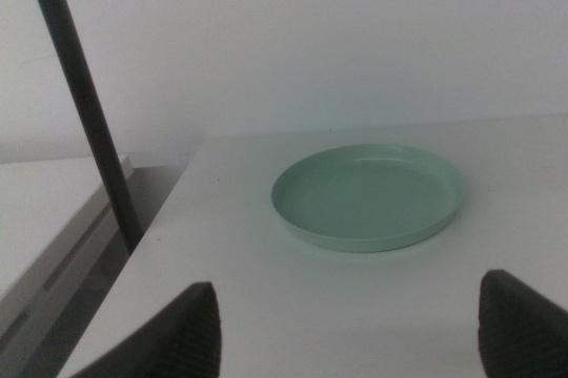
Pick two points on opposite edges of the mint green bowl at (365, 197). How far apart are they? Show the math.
Actual size ~ 18.4 cm
Edge pixels: (271, 197), (461, 197)
Size in the image = 461 - 271 = 190 px
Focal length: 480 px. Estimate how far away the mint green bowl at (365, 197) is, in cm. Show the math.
Distance from the camera = focal length * actual size / size in the image = 480 * 18.4 / 190 = 46.5 cm
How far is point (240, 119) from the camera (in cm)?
64.7
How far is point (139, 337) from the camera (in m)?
0.09
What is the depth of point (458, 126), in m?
0.63
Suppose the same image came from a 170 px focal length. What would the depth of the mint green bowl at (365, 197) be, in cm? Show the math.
Distance from the camera = focal length * actual size / size in the image = 170 * 18.4 / 190 = 16.5 cm
